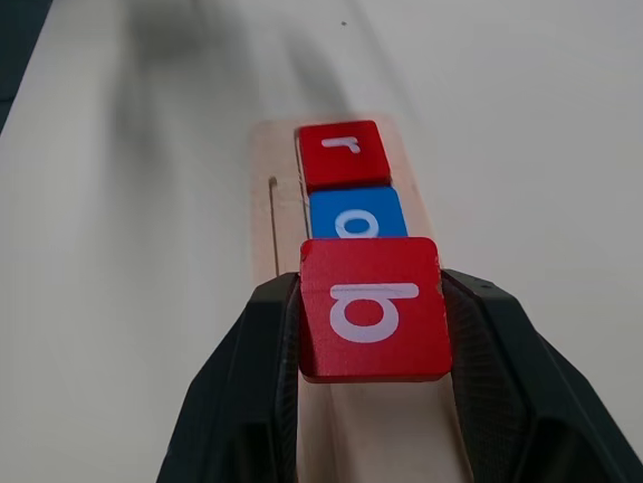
- Which is the closer of the two, the point at 506,372 or the point at 444,479?
- the point at 506,372
- Which of the point at 477,335 and the point at 326,455 is the camera farther from?
- the point at 326,455
- From the camera, how far is the point at 488,286? A rough figure will do.
- 9 centimetres
- How much distance separates the camera from the point at 182,454? A rough figure will do.
- 6 centimetres
- How far away from the viewer does the point at 229,195 sit? A rough figure will do.
- 16 centimetres
- Find the distance between the point at 326,455 and the point at 182,454. A rough figure will do.
- 6 centimetres
